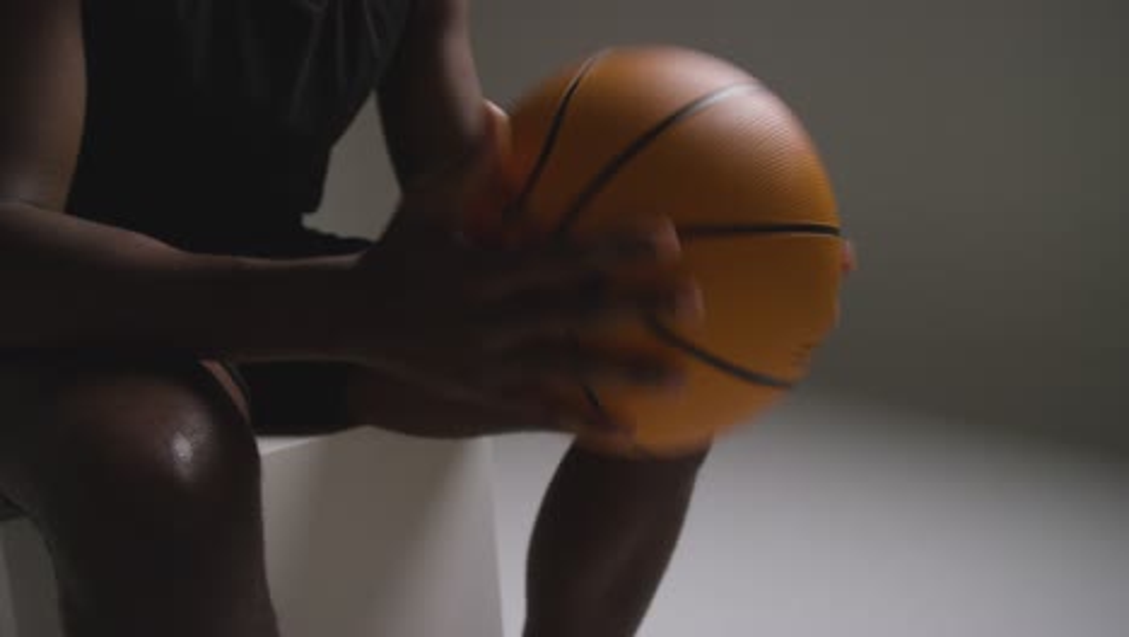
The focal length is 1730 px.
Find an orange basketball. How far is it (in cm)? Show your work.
Pixel: (715, 211)
Endpoints: (613, 51), (768, 404)
Size in pixels = sqrt((768 - 613)**2 + (404 - 51)**2) = 386 px
Physical size ~ 23.5 cm
Distance from the camera = focal length * physical size / size in pixels = 1730 * 23.5 / 386 = 105.3 cm
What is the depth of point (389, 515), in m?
1.469
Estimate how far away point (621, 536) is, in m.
1.272
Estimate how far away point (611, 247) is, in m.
0.907
